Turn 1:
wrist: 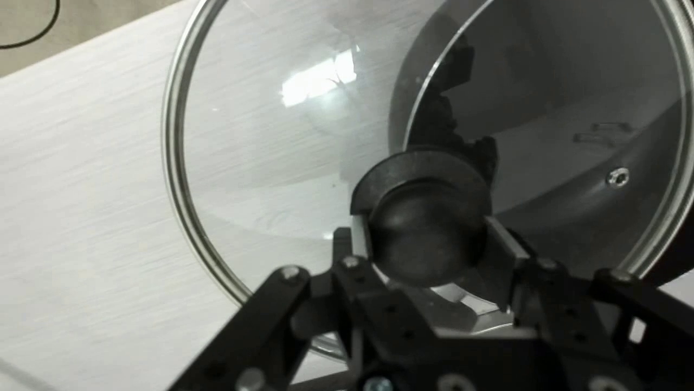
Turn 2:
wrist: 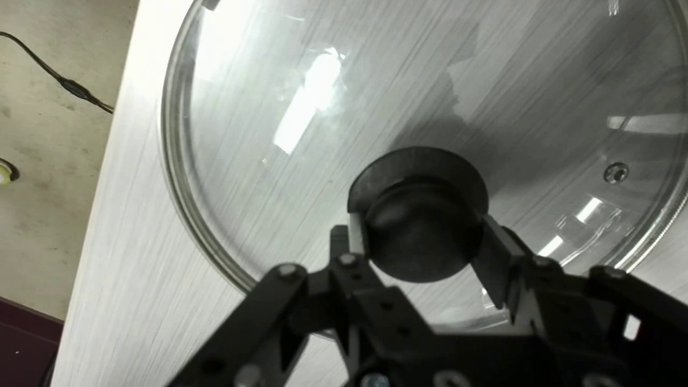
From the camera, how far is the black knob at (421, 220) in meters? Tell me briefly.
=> 0.152 m or so.
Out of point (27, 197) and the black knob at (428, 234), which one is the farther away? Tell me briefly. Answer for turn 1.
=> Farther: point (27, 197)
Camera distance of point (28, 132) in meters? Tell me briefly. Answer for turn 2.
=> Roughly 1.319 m from the viewpoint.
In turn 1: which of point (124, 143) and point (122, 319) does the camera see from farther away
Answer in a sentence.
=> I think point (122, 319).
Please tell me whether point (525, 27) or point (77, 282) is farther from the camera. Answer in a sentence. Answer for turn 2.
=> It's point (77, 282).
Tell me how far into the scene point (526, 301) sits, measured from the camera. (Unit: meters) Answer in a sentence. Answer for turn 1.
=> That's 0.113 m.
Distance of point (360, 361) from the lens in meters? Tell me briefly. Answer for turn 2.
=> About 0.106 m.
